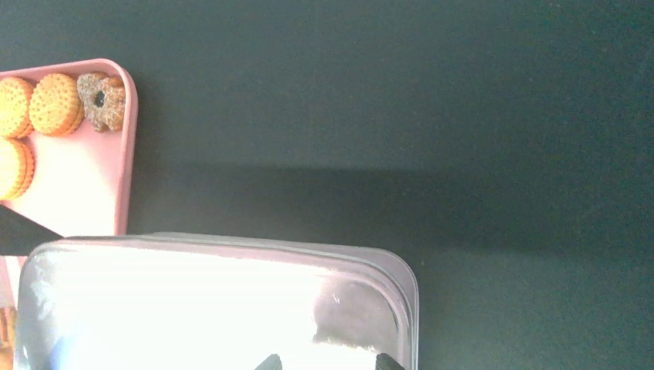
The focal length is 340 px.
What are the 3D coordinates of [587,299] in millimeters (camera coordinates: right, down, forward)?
(114, 49, 142)

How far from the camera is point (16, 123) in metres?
0.257

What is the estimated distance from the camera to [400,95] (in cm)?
17.6

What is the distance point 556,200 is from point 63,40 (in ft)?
1.179

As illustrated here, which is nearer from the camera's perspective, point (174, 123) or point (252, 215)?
point (252, 215)

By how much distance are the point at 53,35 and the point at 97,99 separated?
0.097 m

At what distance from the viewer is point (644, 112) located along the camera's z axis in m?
0.142

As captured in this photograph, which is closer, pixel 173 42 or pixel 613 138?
pixel 613 138

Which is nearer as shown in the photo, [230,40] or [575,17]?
[575,17]

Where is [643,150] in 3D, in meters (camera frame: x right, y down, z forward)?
(0.136, -0.015, 0.141)

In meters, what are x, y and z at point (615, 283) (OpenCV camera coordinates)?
(0.124, 0.041, 0.139)

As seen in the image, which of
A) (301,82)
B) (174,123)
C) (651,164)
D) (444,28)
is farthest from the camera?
(174,123)

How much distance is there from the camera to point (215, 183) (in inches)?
8.19

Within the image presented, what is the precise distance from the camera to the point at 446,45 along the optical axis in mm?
171

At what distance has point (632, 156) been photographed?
0.465 feet

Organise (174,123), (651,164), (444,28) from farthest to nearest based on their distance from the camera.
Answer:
(174,123), (444,28), (651,164)

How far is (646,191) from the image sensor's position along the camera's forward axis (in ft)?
0.456

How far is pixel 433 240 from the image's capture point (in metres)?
0.164

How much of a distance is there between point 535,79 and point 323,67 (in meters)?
0.108

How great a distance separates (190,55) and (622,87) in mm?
239

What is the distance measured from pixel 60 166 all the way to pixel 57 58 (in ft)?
0.299

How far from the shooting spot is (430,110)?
170mm

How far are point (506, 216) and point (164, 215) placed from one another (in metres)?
0.200
